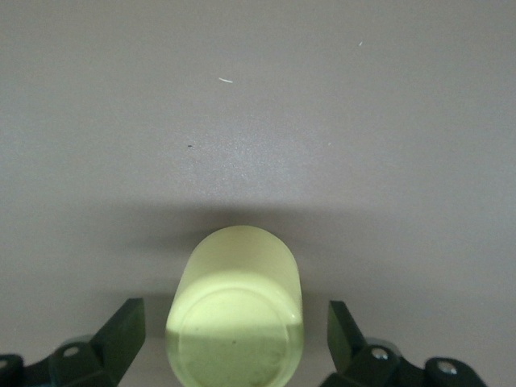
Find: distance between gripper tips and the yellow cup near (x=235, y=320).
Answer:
4.3 centimetres
